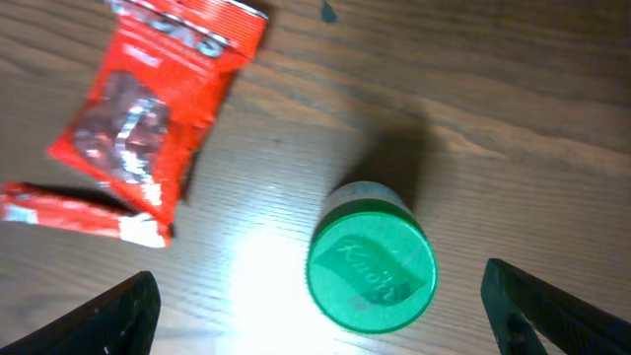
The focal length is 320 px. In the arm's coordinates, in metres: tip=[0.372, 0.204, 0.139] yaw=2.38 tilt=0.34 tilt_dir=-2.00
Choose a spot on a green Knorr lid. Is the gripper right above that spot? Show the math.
Green Knorr lid: at (371, 261)
Spot straight below the gripper: (328, 234)
Gap right in the picture ≈ 0.021 m
Gap up in the picture ≈ -0.013 m
Picture right, in the arm's axes = (cos(yaw), sin(yaw)) = (cos(2.38), sin(2.38)) = (-0.724, 0.690)
Picture up, in the arm's axes = (-sin(yaw), cos(yaw)) = (-0.690, -0.724)
Move = gap right × picture right + gap up × picture up = 0.021 × (-0.724, 0.690) + (-0.013) × (-0.690, -0.724) = (-0.006, 0.024) m
Goal = tip + move = (0.372, 0.204) + (-0.006, 0.024) = (0.366, 0.228) m
Length of the move = √((-0.006)² + 0.024²) = 0.025 m
Lined up (within 0.02 m)? 0.025 ≥ 0.02, so no
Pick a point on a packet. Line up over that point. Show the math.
Packet: at (184, 40)
Spot straight below the gripper: (328, 234)
Gap right in the picture ≈ -0.097 m
Gap up in the picture ≈ 0.109 m
Picture right, in the arm's axes = (cos(yaw), sin(yaw)) = (cos(2.38), sin(2.38)) = (-0.724, 0.690)
Picture up, in the arm's axes = (-sin(yaw), cos(yaw)) = (-0.690, -0.724)
Move = gap right × picture right + gap up × picture up = -0.097 × (-0.724, 0.690) + 0.109 × (-0.690, -0.724) = (-0.005, -0.146) m
Goal = tip + move = (0.372, 0.204) + (-0.005, -0.146) = (0.367, 0.058) m
Length of the move = √((-0.005)² + (-0.146)²) = 0.146 m
Lined up to begin with (within 0.02 m)? 0.146 ≥ 0.02, so no
